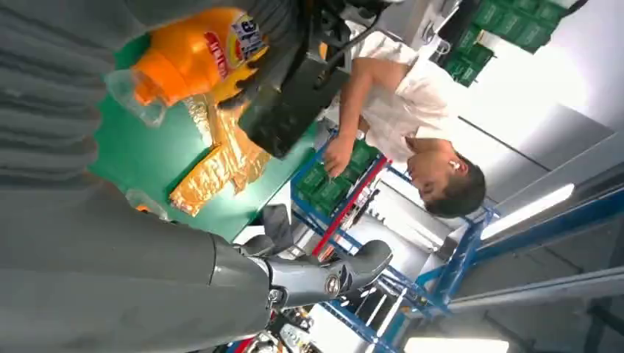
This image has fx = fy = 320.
> Please tell me the depth of the surface at 162,127 as seen from the camera. (in millimetres)
430 mm
